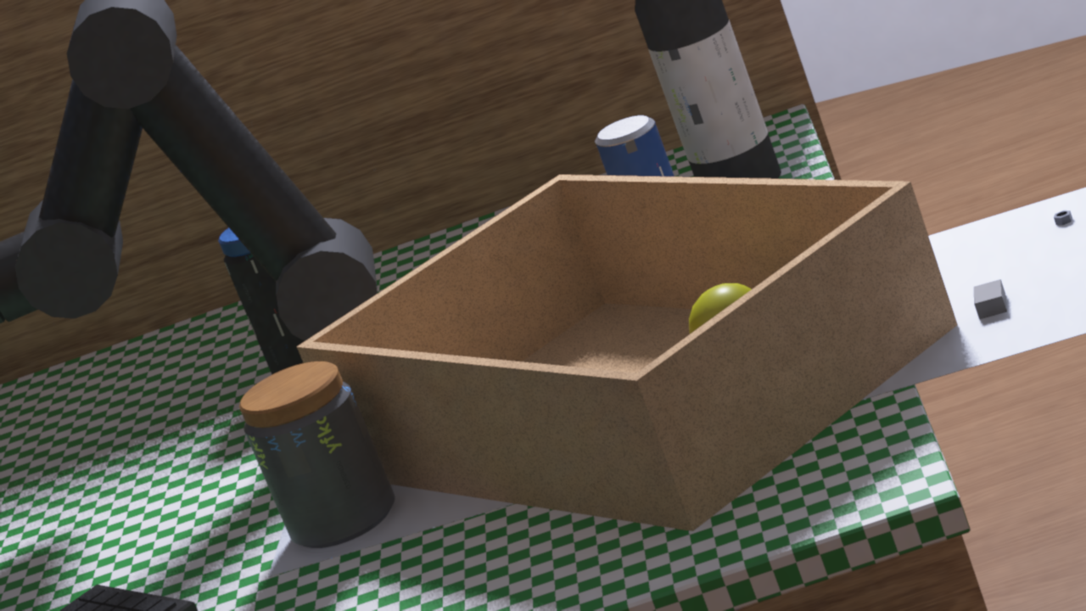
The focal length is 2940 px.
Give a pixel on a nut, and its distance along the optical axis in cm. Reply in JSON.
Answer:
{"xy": [1062, 217], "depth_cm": 230.3}

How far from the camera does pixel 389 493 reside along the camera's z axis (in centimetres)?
224.8

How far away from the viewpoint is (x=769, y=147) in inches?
103.56

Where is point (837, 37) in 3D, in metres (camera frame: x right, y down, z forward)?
(0.475, -0.431, 4.730)

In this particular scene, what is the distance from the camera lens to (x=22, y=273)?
243.0 cm

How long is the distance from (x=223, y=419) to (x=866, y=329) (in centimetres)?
67.8

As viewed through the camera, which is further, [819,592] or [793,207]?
[819,592]

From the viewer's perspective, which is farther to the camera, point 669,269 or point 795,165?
point 795,165

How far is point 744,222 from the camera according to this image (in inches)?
90.81

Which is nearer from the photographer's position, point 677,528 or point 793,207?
point 677,528

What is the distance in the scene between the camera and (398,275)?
2.76 meters

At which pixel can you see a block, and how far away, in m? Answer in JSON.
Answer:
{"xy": [989, 299], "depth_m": 2.188}

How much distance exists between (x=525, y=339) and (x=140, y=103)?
37.2 centimetres

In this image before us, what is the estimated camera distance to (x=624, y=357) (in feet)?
7.76

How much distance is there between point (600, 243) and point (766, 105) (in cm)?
41.1

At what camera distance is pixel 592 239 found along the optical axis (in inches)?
96.92

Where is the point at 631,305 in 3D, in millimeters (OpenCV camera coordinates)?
(74, 0, 2467)

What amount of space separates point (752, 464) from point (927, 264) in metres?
0.23

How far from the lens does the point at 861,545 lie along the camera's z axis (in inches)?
77.04
